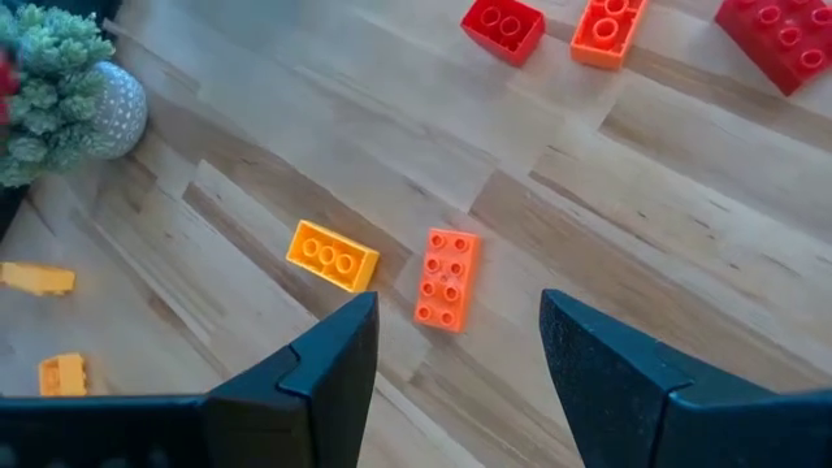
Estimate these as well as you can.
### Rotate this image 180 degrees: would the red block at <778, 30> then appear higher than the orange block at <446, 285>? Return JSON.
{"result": "no"}

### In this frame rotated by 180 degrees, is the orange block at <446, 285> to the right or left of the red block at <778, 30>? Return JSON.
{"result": "right"}

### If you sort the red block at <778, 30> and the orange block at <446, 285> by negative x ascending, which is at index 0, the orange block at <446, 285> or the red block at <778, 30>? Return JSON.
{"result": "the red block"}

